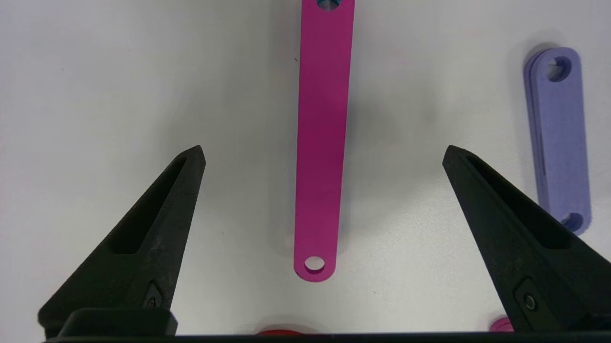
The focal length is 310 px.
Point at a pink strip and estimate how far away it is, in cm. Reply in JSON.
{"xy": [325, 25], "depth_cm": 11.6}
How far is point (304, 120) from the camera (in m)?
0.13
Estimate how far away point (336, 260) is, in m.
0.14
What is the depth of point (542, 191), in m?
0.14
